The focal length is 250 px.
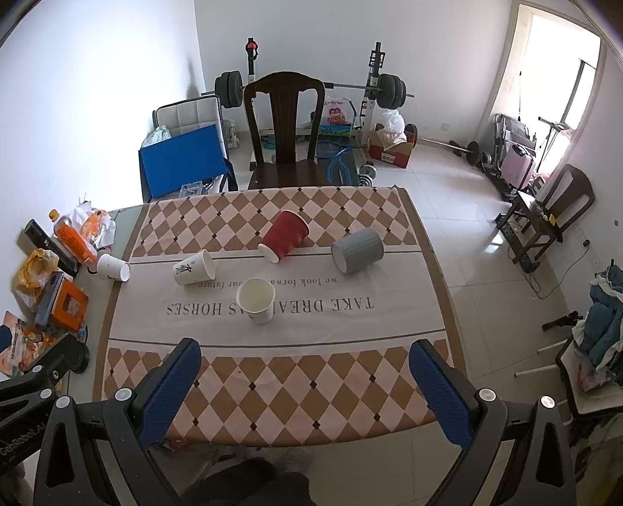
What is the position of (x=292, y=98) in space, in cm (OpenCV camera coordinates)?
(-9.4, -80.2, 112.3)

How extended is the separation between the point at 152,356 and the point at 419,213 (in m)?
1.829

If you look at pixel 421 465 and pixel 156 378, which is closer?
pixel 156 378

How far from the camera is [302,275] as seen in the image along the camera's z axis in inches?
22.85

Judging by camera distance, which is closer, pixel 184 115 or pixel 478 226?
pixel 184 115

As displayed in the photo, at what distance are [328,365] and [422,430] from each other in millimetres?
882

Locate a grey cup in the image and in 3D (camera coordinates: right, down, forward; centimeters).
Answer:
[357, 250], at (10.0, -0.6, 54.0)

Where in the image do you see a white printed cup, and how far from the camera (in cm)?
(194, 268), 51.1 cm

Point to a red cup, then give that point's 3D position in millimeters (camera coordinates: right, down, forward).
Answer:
(284, 235), at (-60, -39, 565)

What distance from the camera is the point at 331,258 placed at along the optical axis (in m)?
0.612

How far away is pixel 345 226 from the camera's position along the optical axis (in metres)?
0.677

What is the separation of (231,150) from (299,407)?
2327mm

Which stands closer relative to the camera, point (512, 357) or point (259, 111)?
point (512, 357)

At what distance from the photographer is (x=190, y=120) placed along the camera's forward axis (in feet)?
3.785

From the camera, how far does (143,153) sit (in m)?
1.010

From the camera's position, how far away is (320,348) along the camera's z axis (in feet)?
1.580

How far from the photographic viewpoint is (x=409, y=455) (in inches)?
31.63

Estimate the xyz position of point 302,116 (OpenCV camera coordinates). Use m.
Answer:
(-0.078, -1.288, 2.113)

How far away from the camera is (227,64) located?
166.3 centimetres

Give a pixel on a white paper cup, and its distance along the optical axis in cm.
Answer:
(256, 300), 47.3 cm

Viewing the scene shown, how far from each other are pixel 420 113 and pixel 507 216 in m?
1.357
